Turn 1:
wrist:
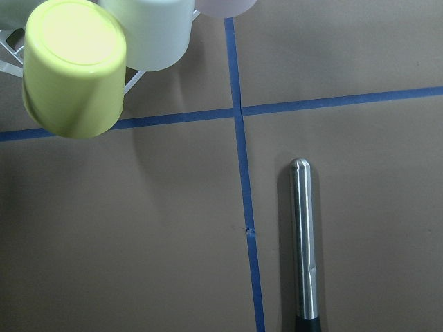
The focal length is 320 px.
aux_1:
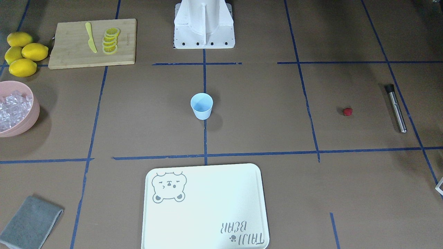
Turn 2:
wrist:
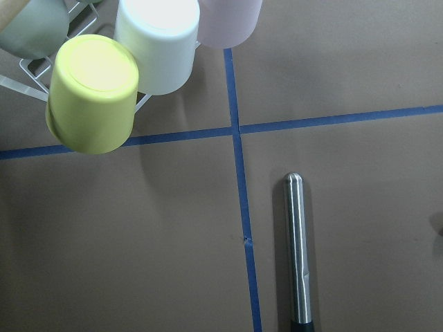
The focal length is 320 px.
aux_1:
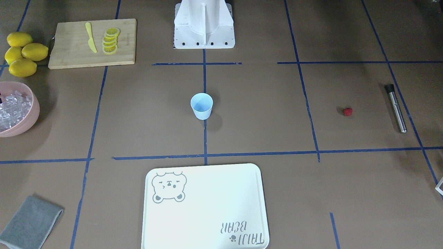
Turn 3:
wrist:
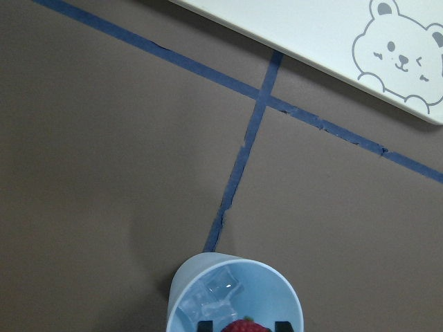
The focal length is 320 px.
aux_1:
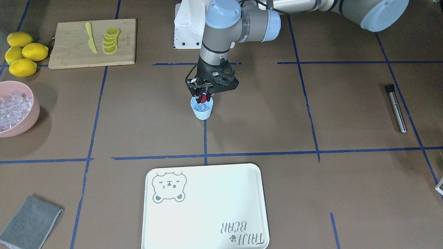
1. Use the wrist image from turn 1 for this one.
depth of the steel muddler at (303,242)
34.4 centimetres
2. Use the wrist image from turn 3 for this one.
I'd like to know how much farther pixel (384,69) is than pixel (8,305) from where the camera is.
8.7 centimetres
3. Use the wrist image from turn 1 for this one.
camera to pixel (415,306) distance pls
37.4 centimetres
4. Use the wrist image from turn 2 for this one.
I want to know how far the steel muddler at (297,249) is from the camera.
37.0 centimetres
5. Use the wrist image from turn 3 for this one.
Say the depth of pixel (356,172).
29.1 centimetres
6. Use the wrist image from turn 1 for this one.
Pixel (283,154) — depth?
35.5 centimetres
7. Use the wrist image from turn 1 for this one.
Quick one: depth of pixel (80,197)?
34.8 centimetres
